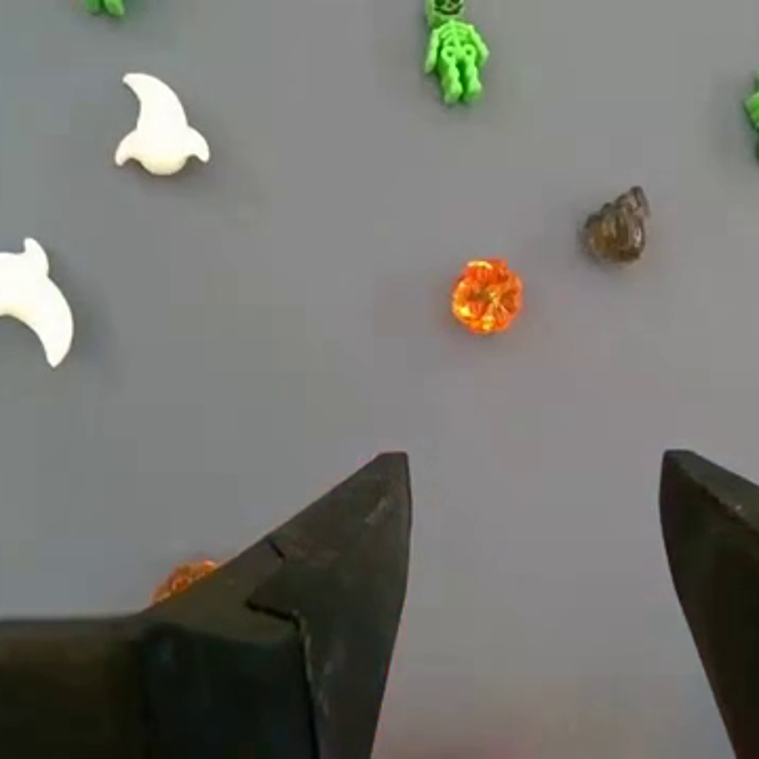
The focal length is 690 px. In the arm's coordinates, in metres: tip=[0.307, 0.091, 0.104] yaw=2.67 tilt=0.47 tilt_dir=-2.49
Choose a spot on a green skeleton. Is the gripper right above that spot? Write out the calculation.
Green skeleton: at (458, 51)
Where the gripper would land: (424, 458)
Offset right in the image: about 0.007 m
Offset up in the image: about 0.126 m
Image right, in the arm's axes = (cos(yaw), sin(yaw)) = (cos(2.67), sin(2.67)) = (-0.891, 0.454)
Image up, in the arm's axes = (-sin(yaw), cos(yaw)) = (-0.454, -0.891)
Move = offset right * image right + offset up * image up = 0.007 * (-0.891, 0.454) + 0.126 * (-0.454, -0.891) = (-0.063, -0.109) m
New position = tip + move = (0.307, 0.091) + (-0.063, -0.109) = (0.244, -0.018) m
Length of the move = sqrt((-0.063)^2 + (-0.109)^2) = 0.126 m
Lined up (within 0.02 m)? 0.126 >= 0.02, so no
